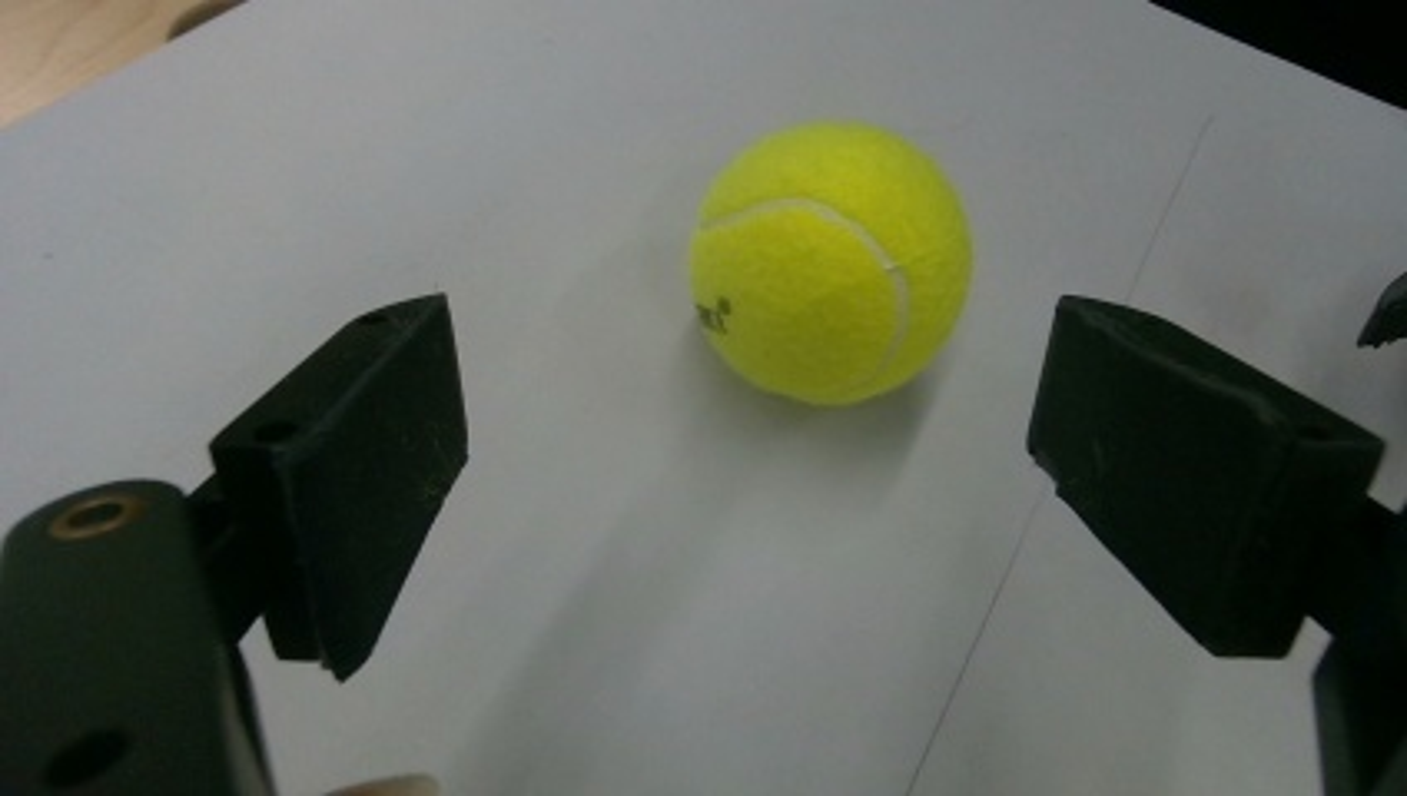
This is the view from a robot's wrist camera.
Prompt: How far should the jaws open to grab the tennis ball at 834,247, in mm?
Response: 61

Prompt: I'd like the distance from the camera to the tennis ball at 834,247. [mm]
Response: 144

